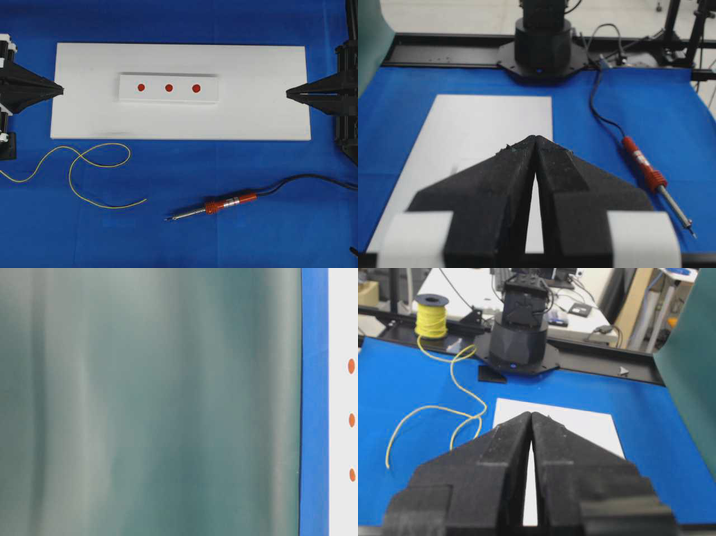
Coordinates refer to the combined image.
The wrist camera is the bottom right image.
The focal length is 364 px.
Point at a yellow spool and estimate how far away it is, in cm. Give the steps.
Pixel: (432, 316)
Edge pixels: (430, 339), (432, 293)
Size in the image = √((432 − 430)² + (339 − 293)²) = 46 px
Physical size ≈ 10.6 cm
Distance = focal length × physical size ÷ size in the image = 364 × 10.6 ÷ 46 = 83.9 cm
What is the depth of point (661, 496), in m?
0.53
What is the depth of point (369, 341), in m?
0.77
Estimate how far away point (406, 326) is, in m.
0.87
